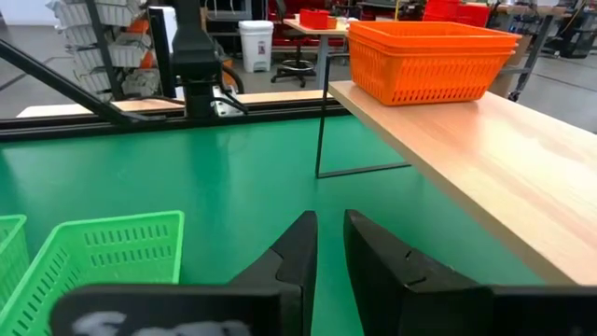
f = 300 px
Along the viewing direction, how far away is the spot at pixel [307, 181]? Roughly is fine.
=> 0.45 metres
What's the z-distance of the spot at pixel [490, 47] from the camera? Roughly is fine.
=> 0.30 metres
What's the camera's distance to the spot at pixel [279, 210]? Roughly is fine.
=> 0.40 metres
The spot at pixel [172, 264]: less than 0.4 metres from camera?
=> yep
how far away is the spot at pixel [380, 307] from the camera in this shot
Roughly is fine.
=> 0.07 metres
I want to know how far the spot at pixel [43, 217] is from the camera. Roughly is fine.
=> 0.36 metres
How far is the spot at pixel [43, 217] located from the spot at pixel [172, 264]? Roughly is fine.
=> 0.19 metres
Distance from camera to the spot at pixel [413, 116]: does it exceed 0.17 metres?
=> yep
